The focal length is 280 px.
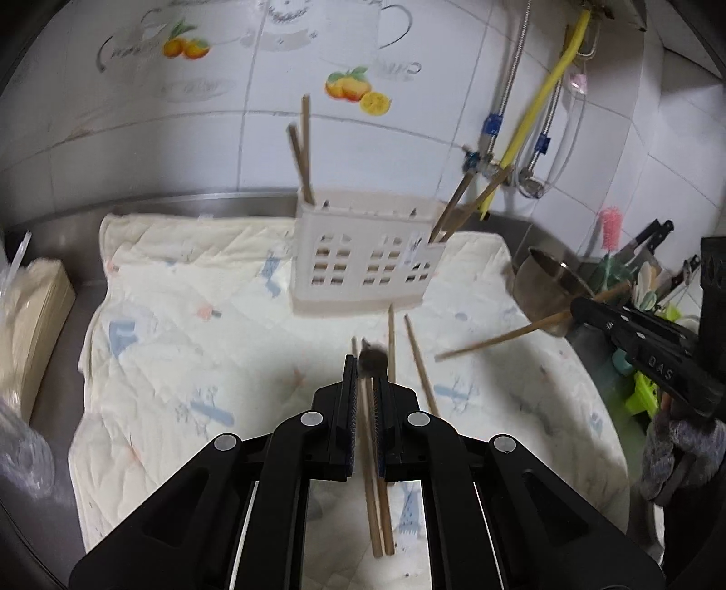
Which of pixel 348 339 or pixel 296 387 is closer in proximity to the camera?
pixel 296 387

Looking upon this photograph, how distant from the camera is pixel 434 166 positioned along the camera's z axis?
433 mm

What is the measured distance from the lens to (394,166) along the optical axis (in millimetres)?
409

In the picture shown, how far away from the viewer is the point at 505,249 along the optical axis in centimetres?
57.9

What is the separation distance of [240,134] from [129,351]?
0.973ft

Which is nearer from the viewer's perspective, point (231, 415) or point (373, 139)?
point (231, 415)

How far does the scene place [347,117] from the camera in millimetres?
333

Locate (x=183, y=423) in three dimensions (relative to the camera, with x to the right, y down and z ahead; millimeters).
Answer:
(-166, 119, 195)

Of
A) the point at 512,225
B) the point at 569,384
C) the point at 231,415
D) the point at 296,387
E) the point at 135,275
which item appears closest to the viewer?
the point at 231,415

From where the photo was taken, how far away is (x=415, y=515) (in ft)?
0.59

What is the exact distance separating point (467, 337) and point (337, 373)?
0.649 feet

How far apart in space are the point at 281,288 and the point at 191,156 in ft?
0.74

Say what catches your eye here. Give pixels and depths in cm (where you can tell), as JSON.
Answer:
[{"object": "cream plastic utensil holder", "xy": [363, 268], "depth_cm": 32.3}, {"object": "tissue pack", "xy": [32, 327]}, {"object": "chopstick", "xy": [392, 340], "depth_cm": 33.8}, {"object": "quilted mat", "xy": [191, 345], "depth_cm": 26.1}, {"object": "pink brush", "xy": [608, 227]}]

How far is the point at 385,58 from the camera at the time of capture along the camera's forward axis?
284 mm

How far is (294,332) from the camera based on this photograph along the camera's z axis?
0.32 m

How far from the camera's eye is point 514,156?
43.9cm

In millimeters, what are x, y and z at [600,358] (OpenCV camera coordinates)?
(493, 137, 420)

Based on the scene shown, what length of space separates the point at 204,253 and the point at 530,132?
0.62m
